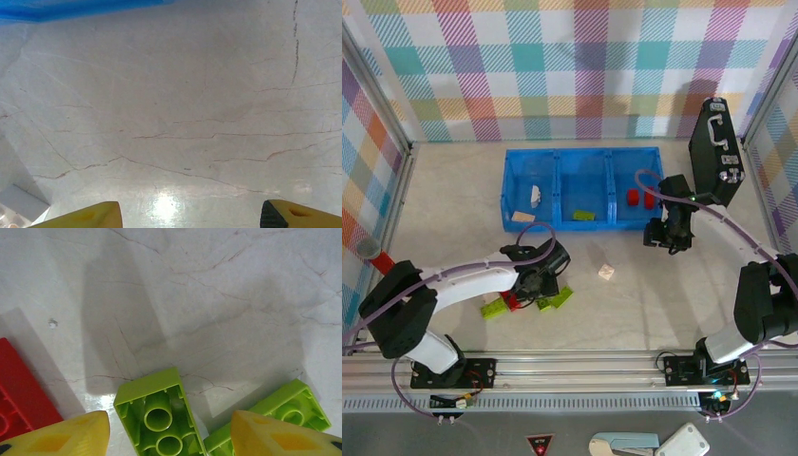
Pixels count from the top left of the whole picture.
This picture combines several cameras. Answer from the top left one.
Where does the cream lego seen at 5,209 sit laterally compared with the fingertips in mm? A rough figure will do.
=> It's 119 millimeters to the left.
